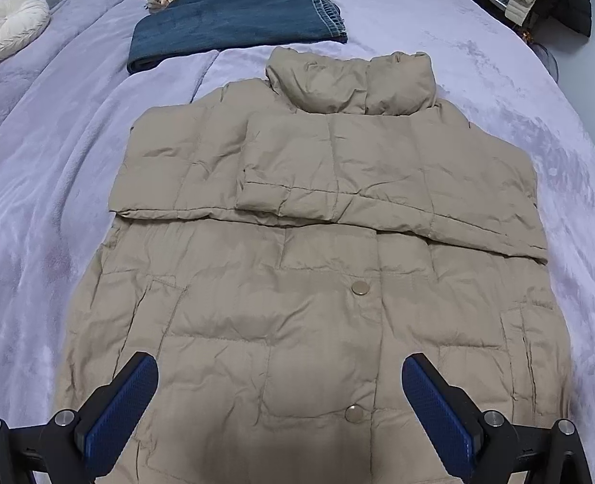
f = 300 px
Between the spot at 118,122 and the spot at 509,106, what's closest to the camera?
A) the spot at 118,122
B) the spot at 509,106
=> A)
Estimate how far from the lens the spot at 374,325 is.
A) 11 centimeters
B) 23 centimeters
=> B)
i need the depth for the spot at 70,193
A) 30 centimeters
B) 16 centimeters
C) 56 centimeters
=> A)
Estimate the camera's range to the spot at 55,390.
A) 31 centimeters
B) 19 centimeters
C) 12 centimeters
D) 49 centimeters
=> B)
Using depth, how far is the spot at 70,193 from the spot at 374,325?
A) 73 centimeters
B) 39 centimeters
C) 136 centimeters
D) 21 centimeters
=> B)
